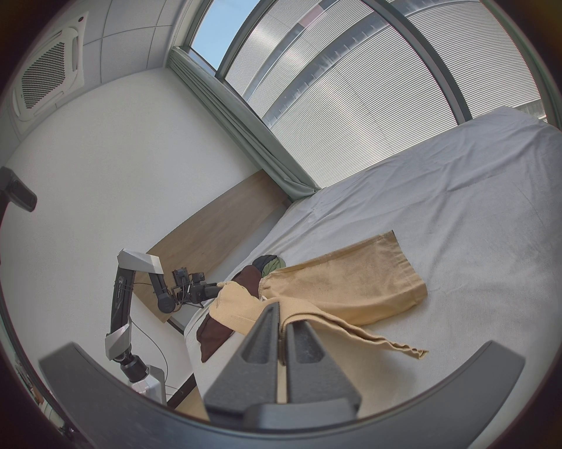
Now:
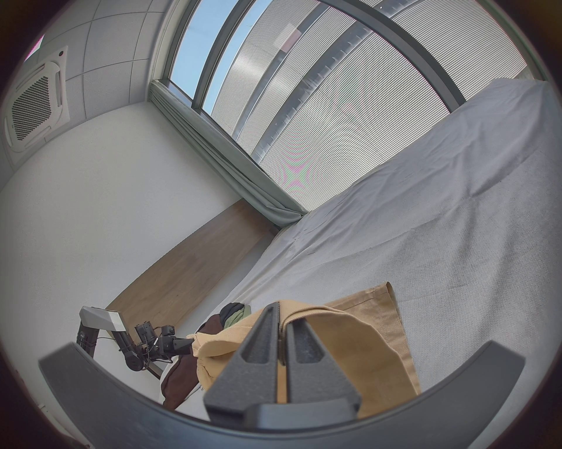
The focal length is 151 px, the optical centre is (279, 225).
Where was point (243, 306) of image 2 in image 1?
[276, 256]
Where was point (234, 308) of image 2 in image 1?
[268, 259]
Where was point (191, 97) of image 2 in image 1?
[215, 67]
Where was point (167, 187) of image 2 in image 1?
[191, 154]
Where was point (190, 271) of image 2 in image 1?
[214, 231]
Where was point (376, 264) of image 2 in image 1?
[384, 223]
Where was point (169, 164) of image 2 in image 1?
[192, 132]
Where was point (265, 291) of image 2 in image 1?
[294, 245]
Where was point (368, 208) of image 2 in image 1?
[379, 190]
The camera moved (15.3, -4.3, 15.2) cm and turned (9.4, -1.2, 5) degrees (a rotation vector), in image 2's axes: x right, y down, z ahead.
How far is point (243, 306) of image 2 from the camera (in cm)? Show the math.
Same point in image 1: (276, 256)
Lens distortion: too large to triangulate
Depth ≈ 51.9 cm
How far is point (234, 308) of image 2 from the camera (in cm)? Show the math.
Same point in image 1: (268, 259)
Lens distortion: too large to triangulate
Depth ≈ 51.0 cm
